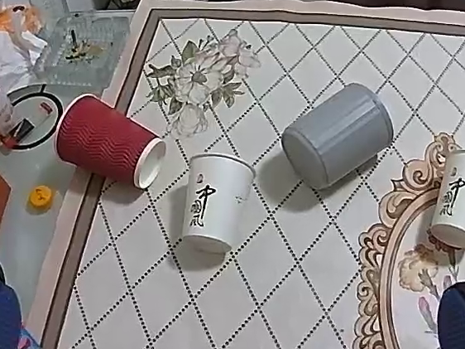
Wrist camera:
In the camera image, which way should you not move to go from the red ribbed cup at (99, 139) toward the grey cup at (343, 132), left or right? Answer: left
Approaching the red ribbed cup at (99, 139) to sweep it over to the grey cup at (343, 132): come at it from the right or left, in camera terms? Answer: left
